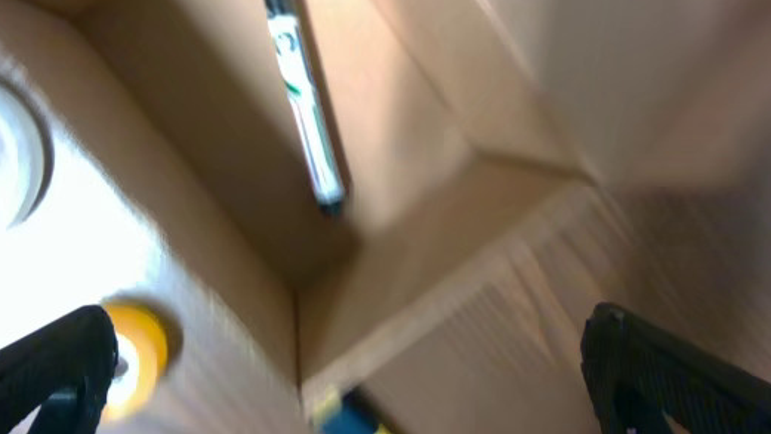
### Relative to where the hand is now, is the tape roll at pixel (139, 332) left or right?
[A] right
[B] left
[B]

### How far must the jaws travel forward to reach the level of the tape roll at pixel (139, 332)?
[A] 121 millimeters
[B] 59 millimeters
[A]

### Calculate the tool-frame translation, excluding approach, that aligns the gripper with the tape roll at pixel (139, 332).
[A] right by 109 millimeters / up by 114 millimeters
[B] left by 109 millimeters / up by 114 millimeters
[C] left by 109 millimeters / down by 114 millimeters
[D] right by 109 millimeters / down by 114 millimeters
[C]

